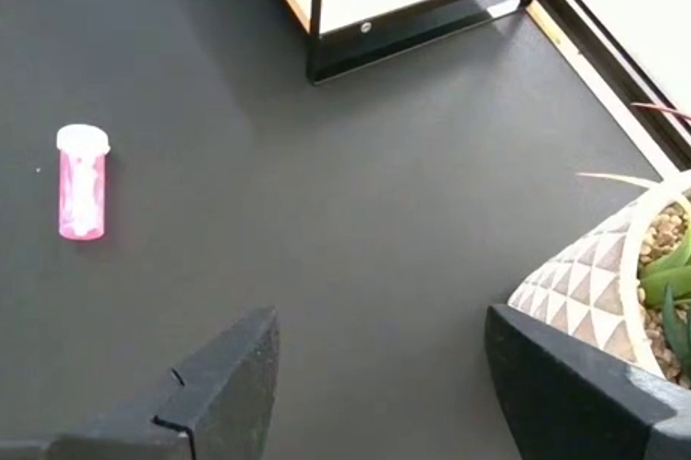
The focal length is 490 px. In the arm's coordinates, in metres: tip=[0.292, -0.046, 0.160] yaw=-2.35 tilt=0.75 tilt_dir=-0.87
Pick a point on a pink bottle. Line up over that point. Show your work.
Pink bottle: pixel (83, 140)
Going straight down, the gripper lands at: (341, 399)
Error right in the image ≈ -0.151 m
Error up in the image ≈ 0.139 m
Image right, in the arm's axes = (cos(yaw), sin(yaw)) = (cos(-2.35), sin(-2.35)) = (-0.703, -0.711)
Image up, in the arm's axes = (-sin(yaw), cos(yaw)) = (0.711, -0.703)
Move = error right × image right + error up × image up = -0.151 × (-0.703, -0.711) + 0.139 × (0.711, -0.703) = (0.205, 0.010) m
Target = tip + move = (0.292, -0.046) + (0.205, 0.010) = (0.497, -0.036) m
Length of the move = √(0.205² + 0.010²) = 0.205 m
Lined up already (within 0.02 m)? 0.205 ≥ 0.02, so no
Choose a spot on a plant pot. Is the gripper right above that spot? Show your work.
Plant pot: pixel (576, 294)
Going straight down, the gripper lands at: (341, 399)
Error right in the image ≈ 0.091 m
Error up in the image ≈ 0.035 m
Image right, in the arm's axes = (cos(yaw), sin(yaw)) = (cos(-2.35), sin(-2.35)) = (-0.703, -0.711)
Image up, in the arm's axes = (-sin(yaw), cos(yaw)) = (0.711, -0.703)
Move = error right × image right + error up × image up = 0.091 × (-0.703, -0.711) + 0.035 × (0.711, -0.703) = (-0.039, -0.089) m
Target = tip + move = (0.292, -0.046) + (-0.039, -0.089) = (0.253, -0.135) m
Length of the move = √((-0.039)² + (-0.089)²) = 0.097 m
Lined up (within 0.02 m)? 0.097 ≥ 0.02, so no
